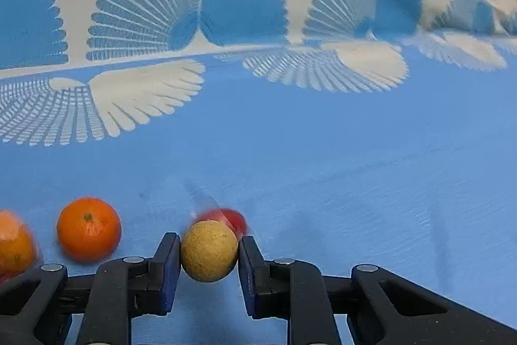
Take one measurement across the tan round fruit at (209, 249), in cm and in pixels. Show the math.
Physical span: about 2.4 cm
Edge pixels: (209, 220), (209, 282)
Span in the image = 282 - 220 = 62 px
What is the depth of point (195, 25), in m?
0.465
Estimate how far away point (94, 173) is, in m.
0.270
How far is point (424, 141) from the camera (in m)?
0.300
